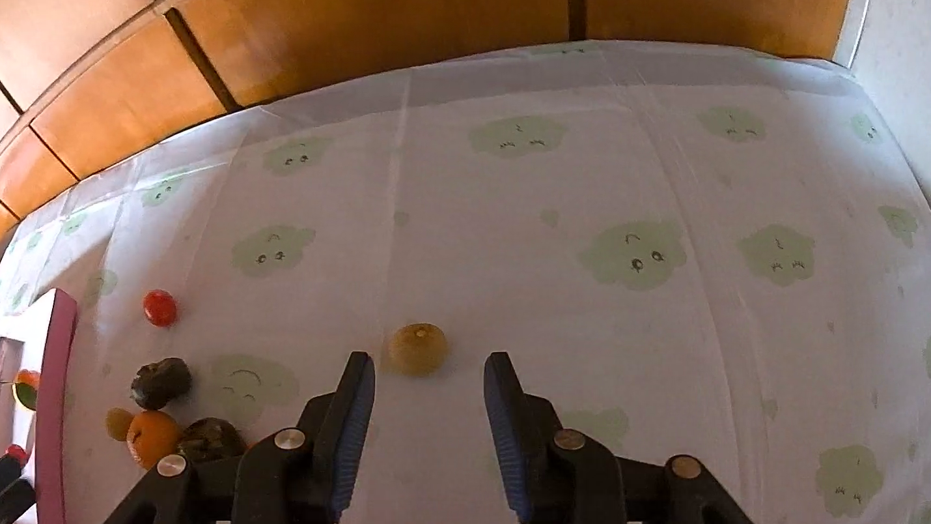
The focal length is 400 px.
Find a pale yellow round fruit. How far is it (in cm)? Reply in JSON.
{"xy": [419, 349], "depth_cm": 18.3}
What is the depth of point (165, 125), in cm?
40.8
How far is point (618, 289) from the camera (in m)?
0.195
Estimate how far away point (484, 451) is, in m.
0.168
